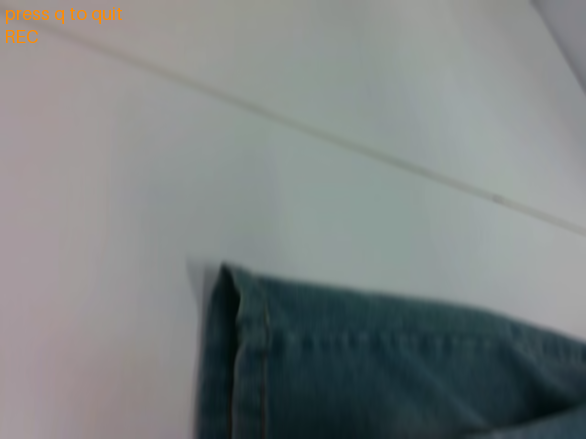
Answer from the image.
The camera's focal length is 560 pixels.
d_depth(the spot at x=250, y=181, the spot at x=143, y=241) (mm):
69
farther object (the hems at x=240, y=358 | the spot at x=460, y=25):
spot at x=460, y=25
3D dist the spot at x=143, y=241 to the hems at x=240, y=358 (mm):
72
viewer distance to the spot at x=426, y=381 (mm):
334
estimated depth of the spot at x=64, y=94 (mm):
283
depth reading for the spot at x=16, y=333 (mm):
212
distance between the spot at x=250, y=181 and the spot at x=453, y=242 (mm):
197
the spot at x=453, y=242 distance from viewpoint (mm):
449
